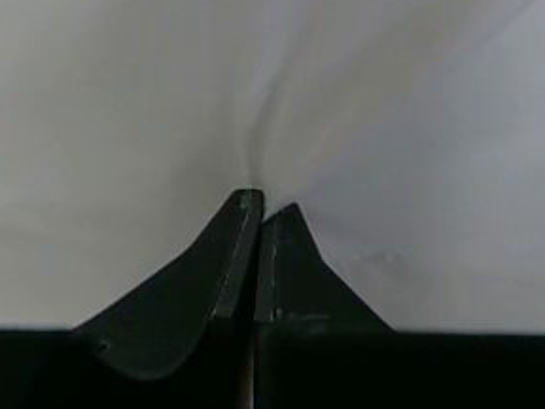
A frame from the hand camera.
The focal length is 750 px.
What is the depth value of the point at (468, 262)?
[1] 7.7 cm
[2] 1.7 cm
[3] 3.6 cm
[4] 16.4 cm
[4] 16.4 cm
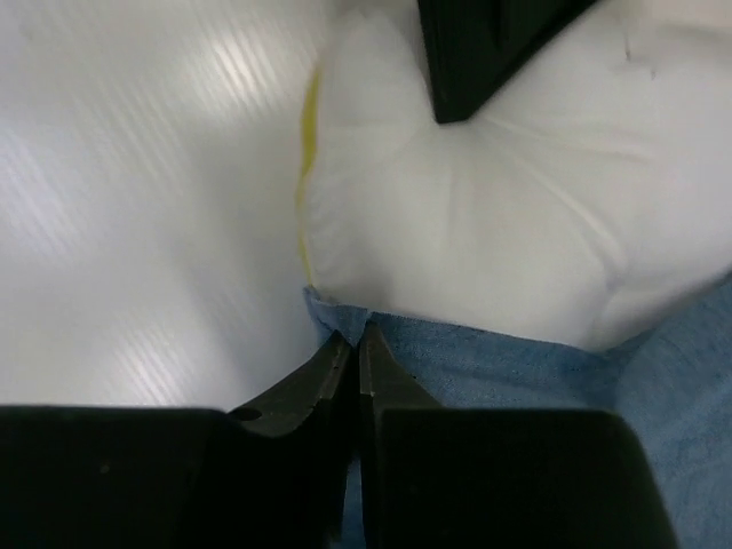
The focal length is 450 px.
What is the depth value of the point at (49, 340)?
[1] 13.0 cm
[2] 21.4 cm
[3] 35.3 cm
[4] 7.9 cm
[2] 21.4 cm
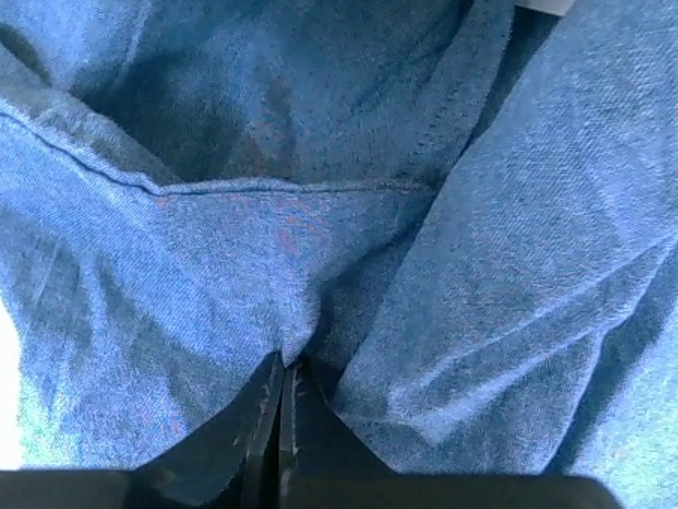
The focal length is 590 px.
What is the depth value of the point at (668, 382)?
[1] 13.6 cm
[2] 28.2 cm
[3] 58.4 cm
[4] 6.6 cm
[1] 13.6 cm
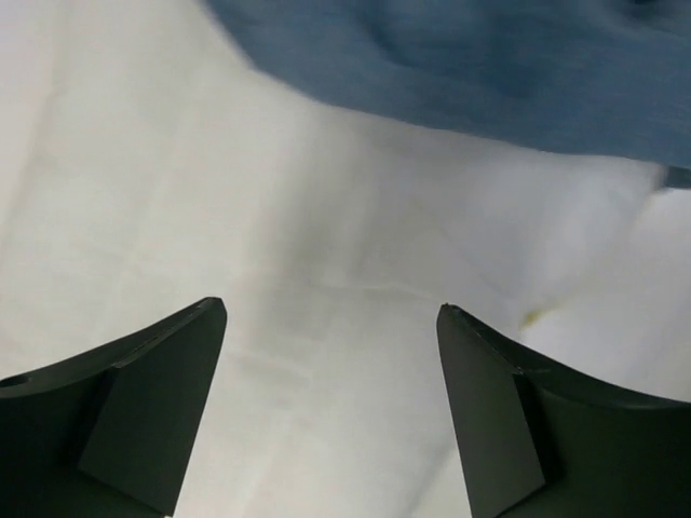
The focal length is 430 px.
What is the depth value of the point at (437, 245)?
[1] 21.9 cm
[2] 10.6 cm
[1] 21.9 cm
